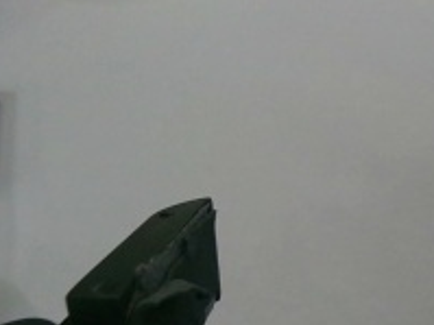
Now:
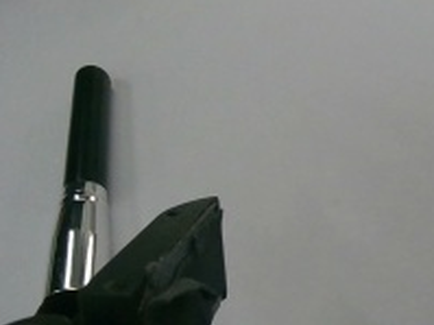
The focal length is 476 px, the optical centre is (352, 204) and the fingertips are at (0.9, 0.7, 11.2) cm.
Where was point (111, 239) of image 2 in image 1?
out of view
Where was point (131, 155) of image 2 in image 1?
[11, 155]
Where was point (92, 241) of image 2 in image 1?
out of view
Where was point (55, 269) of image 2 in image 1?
out of view
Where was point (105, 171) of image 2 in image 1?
out of view
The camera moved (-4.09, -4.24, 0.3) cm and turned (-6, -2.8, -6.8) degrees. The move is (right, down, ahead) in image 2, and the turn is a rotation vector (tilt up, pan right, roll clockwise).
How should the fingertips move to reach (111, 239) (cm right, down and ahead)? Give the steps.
Same point in image 1: out of view, so can't triangulate
Depth by eye ≈ 19.9 cm
Right of the camera = (x - centre x) × depth / focal length = (111 - 352) × 19.9 / 476 = -10.1 cm
Down from the camera = (y - centre y) × depth / focal length = (239 - 204) × 19.9 / 476 = 1.5 cm
From the fingertips = (right, down, depth) - fingertips = (-10.1, 1.5, 19.9) - (0.9, 0.7, 11.2) = (-11.0, 0.8, 8.7) cm
Between the fingers? no
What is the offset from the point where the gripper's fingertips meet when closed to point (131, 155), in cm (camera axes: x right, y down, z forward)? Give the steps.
Same point in image 1: (11, 155)
Lens distortion: small
Without the rotation = (11, 155) rotated by (6, 2.8, 6.8) degrees = (49, 68)
Disparity in y = 68 - 155 = -87 px
Pixels from centre = 68 - 204 = -136 px
Depth = (focal length × move down - pixels from centre × move ahead) / disparity = (476 × (-4.24) - (-136) × 0.3) / (-87) = (-2018.24 - (-40.8)) / (-87) = -1977.44 / (-87) = 22.7 cm
Right of the camera = (x - centre x) × depth / focal length = (131 - 352) × 22.7 / 476 = -10.5 cm
Down from the camera = (y - centre y) × depth / focal length = (155 - 204) × 22.7 / 476 = -2.3 cm
From the fingertips = (right, down, depth) - fingertips = (-10.5, -2.3, 22.7) - (0.9, 0.7, 11.2) = (-11.4, -3.0, 11.5) cm
Between the fingers? no
